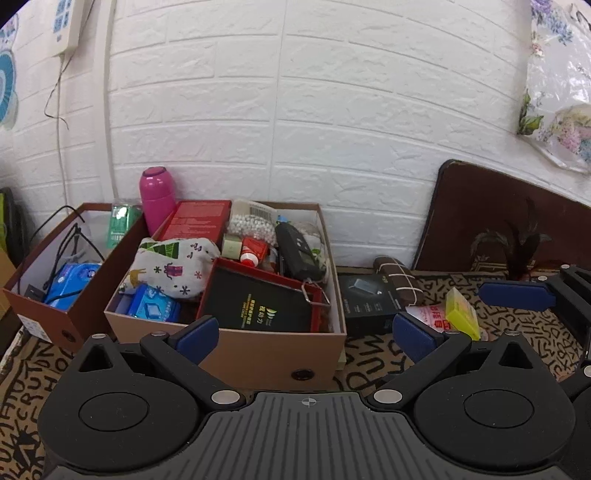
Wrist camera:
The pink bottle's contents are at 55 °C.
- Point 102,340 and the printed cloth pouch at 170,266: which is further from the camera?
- the printed cloth pouch at 170,266
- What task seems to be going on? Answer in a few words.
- Sorting or packing items into boxes
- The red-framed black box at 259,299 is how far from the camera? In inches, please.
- 12.6 inches
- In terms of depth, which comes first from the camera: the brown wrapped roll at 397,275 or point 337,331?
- point 337,331
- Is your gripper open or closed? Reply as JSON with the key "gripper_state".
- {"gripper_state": "open"}
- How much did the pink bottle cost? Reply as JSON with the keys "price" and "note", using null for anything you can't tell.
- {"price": null, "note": "The photo doesn't show what the bottle cost, so I can't tell."}
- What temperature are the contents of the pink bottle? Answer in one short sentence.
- The contents of the pink bottle are at 55 °C.
